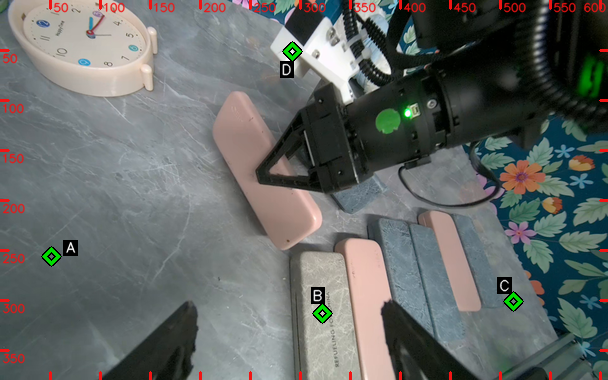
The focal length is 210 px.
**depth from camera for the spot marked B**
About 23.6 centimeters.

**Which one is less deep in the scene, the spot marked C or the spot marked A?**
The spot marked A.

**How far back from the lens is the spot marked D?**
About 18.2 centimeters.

